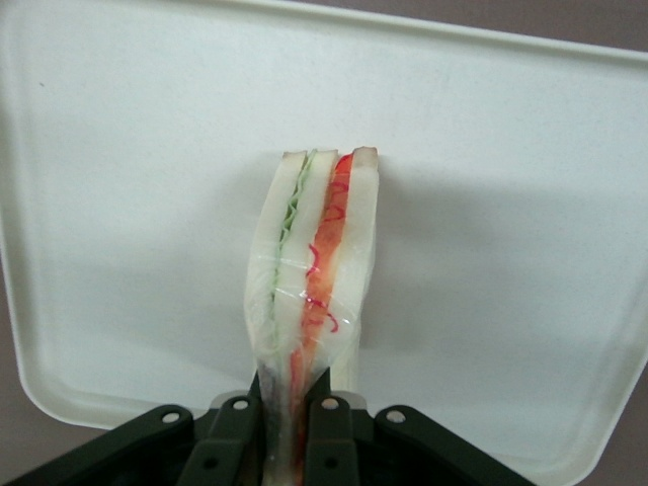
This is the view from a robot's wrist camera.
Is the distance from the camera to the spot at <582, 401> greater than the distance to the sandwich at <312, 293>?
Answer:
yes
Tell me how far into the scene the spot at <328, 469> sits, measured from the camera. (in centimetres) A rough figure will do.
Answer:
8
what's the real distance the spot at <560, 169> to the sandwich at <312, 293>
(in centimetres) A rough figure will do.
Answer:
15
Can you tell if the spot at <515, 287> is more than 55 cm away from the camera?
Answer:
no
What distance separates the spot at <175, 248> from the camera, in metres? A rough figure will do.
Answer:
0.23
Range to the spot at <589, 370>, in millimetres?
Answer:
239
